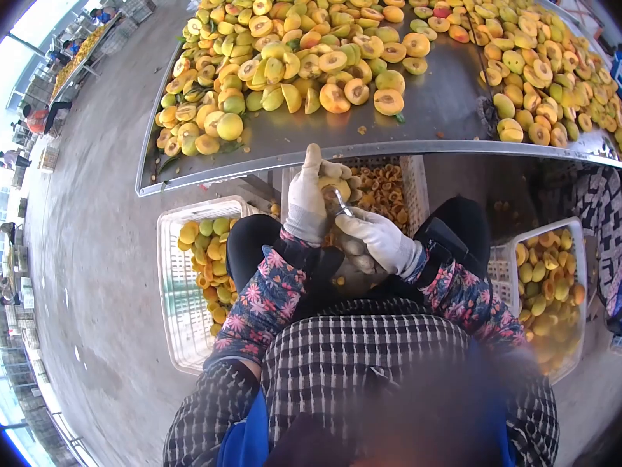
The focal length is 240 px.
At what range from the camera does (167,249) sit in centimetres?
70.3

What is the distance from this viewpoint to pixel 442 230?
297mm

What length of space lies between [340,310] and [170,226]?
0.655 meters

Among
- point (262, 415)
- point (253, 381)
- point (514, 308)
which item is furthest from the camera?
point (514, 308)

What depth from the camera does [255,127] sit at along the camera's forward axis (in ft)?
1.704

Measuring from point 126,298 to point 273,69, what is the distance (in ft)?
4.516

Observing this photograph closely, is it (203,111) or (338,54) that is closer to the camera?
(338,54)

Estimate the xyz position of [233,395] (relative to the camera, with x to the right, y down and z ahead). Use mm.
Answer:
(-84, 176, 207)

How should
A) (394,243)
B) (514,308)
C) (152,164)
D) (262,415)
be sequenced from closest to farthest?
(262,415) < (394,243) < (514,308) < (152,164)

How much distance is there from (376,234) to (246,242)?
0.240 m

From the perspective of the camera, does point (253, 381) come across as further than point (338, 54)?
No

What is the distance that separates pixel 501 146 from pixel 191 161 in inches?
27.35

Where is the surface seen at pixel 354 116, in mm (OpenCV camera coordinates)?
(92, -247, 457)

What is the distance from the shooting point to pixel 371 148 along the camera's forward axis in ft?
1.241

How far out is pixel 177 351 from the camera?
64.1cm

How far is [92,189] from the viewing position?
4.038 ft

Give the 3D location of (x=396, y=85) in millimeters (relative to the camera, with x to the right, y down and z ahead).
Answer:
(172, -297, 394)

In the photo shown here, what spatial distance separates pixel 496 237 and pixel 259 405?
88.6 cm

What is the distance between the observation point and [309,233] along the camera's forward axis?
333 mm

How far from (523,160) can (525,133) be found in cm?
47.1

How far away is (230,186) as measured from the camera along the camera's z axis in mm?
989

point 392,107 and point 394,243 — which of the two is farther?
point 392,107

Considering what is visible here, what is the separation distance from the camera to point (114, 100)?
1.282m
